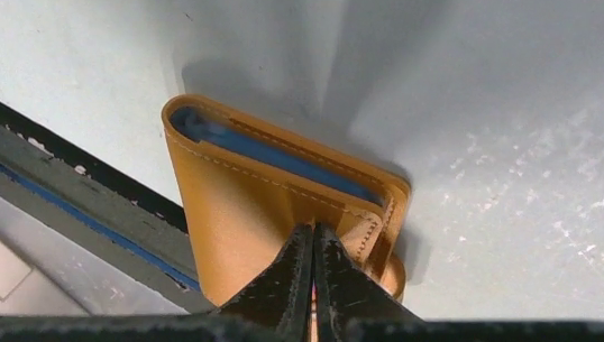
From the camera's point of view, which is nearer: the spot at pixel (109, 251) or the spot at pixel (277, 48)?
The spot at pixel (277, 48).

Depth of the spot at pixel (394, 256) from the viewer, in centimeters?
About 16.1 centimeters.

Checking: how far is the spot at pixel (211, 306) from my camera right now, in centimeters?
About 29.6 centimeters.

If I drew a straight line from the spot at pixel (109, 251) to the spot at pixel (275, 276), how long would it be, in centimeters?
About 25.2 centimeters.

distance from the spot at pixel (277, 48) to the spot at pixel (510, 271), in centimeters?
About 9.2 centimeters.

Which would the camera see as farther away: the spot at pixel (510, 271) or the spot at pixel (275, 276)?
The spot at pixel (510, 271).

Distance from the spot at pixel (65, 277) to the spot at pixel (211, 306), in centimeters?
About 23.9 centimeters.

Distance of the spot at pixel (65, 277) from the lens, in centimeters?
About 46.3 centimeters.

